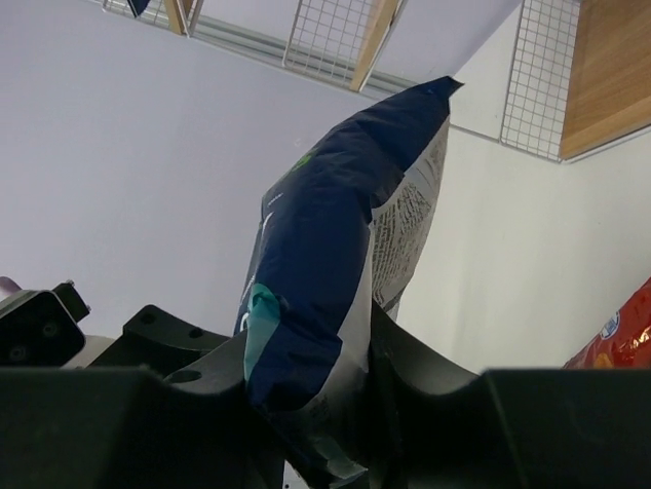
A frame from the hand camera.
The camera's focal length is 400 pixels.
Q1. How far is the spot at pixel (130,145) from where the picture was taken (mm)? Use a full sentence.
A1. From where the picture was taken, the spot at pixel (130,145) is about 819 mm away.

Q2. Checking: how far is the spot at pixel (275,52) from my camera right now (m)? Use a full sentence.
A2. The depth of the spot at pixel (275,52) is 0.875 m.

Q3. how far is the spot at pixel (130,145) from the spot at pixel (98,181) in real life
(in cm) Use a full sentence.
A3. Between the spot at pixel (98,181) and the spot at pixel (130,145), the distance is 9.7 cm.

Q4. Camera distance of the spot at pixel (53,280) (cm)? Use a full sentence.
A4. The spot at pixel (53,280) sits 77.1 cm from the camera.

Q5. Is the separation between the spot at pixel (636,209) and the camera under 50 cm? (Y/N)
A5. Y

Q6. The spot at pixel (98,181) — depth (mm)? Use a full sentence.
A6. The spot at pixel (98,181) appears at a camera distance of 802 mm.

